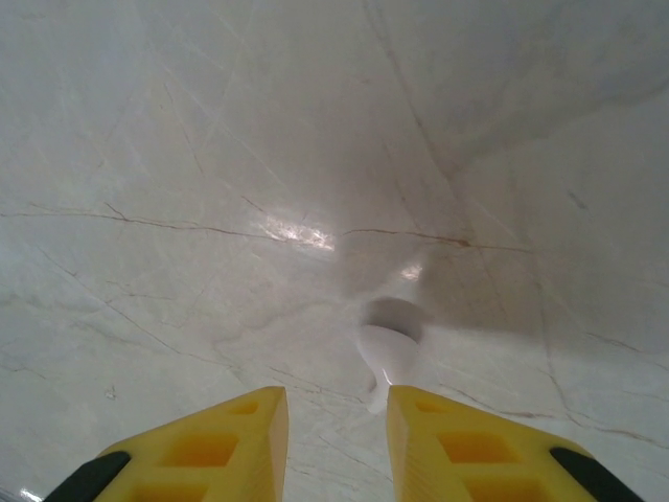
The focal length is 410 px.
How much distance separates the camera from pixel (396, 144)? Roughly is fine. 86 mm, roughly.
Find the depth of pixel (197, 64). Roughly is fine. Pixel (197, 64) sits about 92 mm away.
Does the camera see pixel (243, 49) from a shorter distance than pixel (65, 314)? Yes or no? yes
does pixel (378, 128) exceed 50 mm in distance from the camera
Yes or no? yes
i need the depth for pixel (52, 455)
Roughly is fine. Around 224 mm.
